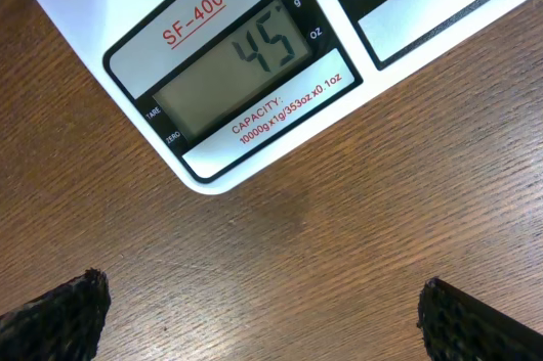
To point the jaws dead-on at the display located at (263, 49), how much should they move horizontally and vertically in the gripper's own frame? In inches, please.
Move the gripper 0.1 in to the left and 2.5 in up.
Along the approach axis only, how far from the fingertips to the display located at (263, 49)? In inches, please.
Looks like 1.6 in.
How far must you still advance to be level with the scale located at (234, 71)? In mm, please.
Still 42 mm.
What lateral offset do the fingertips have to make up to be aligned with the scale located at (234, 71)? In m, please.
0.011 m to the left, roughly.
